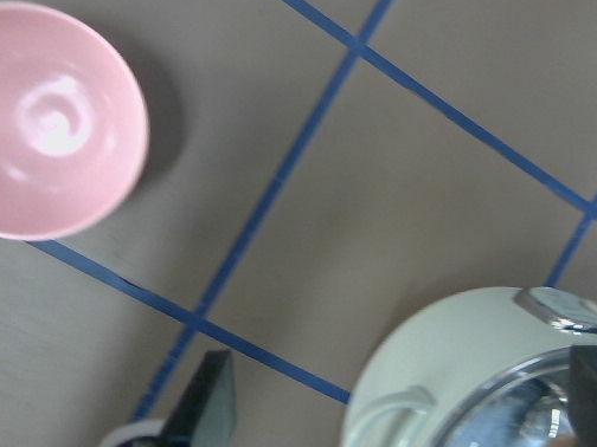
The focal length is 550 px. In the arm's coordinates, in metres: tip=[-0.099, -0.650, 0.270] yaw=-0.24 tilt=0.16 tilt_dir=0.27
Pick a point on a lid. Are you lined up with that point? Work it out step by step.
Lid: at (518, 410)
Where the gripper would land: (323, 229)
Gap right in the image ≈ 0.121 m
Gap up in the image ≈ -0.112 m
Image right, in the arm's axes = (cos(yaw), sin(yaw)) = (cos(-0.24), sin(-0.24)) = (0.971, -0.238)
Image up, in the arm's axes = (-sin(yaw), cos(yaw)) = (0.238, 0.971)
Move = gap right × image right + gap up × image up = 0.121 × (0.971, -0.238) + (-0.112) × (0.238, 0.971) = (0.091, -0.138) m
Target = tip + move = (-0.099, -0.650) + (0.091, -0.138) = (-0.008, -0.788) m
Distance to move = √(0.091² + (-0.138)²) = 0.165 m
Lined up (within 0.02 m)? 0.165 ≥ 0.02, so no
